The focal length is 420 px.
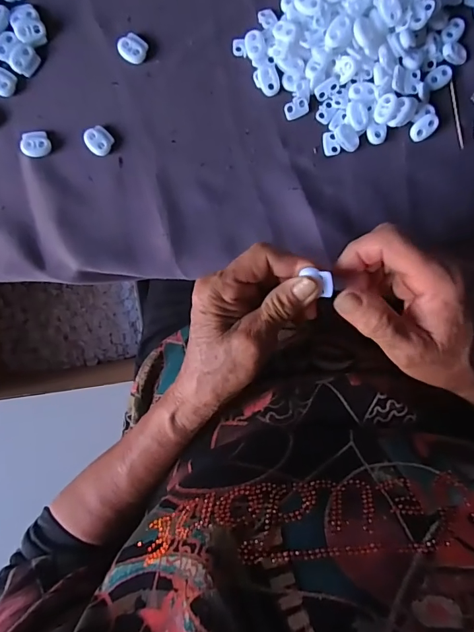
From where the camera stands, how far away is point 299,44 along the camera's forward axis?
0.317 meters

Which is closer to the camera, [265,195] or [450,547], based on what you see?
[450,547]

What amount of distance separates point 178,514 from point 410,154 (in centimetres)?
30.8

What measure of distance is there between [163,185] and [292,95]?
122 millimetres

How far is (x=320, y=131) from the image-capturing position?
33.5 cm

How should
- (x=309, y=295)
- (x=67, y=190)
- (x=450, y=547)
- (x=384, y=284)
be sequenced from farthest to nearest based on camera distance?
(x=67, y=190) > (x=384, y=284) > (x=309, y=295) > (x=450, y=547)

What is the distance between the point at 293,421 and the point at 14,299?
0.746 metres

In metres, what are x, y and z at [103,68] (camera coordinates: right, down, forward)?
(-0.103, -0.192, 0.329)

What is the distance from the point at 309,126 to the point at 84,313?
0.623m

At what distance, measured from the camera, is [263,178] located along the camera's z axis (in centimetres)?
33.4

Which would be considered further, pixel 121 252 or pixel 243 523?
pixel 121 252

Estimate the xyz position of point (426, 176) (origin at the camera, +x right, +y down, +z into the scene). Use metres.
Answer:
(0.150, -0.111, 0.336)

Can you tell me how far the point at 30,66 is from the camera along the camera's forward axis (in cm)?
32.5

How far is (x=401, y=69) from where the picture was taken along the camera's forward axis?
0.324m

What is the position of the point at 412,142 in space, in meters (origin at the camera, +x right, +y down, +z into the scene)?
(0.139, -0.137, 0.335)

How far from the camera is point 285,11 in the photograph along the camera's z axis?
327 millimetres

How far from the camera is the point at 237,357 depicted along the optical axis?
0.250 m

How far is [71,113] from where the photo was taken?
1.083 ft

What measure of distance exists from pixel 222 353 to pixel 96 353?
634 mm

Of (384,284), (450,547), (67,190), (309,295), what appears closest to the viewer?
(450,547)

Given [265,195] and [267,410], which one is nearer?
[267,410]

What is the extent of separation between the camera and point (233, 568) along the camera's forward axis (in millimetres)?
187

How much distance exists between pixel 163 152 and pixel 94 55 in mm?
92
